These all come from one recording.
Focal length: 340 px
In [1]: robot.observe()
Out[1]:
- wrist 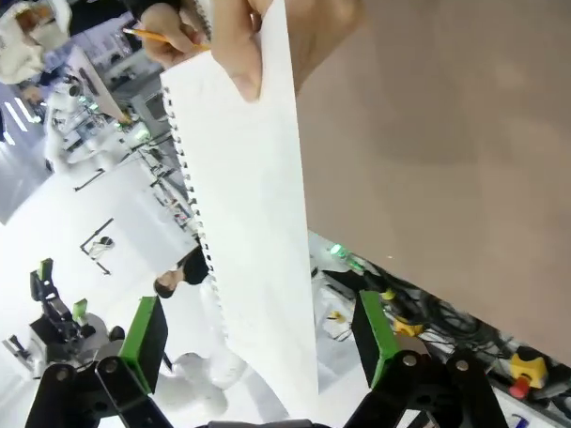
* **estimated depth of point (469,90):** 21.5 cm
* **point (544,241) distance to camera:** 23.8 cm
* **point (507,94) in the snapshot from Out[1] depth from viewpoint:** 19.0 cm
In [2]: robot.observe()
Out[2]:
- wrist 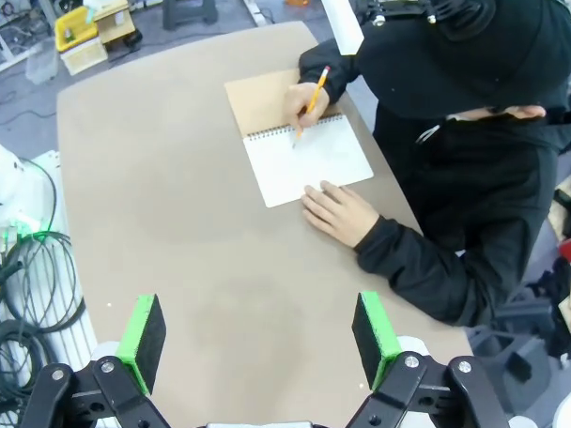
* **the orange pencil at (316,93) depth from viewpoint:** 56.7 cm
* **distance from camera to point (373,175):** 61.6 cm
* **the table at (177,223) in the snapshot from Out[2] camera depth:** 54.8 cm
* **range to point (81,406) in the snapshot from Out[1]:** 7.9 cm
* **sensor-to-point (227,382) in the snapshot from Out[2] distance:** 47.5 cm
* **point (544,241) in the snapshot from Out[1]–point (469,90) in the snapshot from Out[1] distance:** 14.9 cm
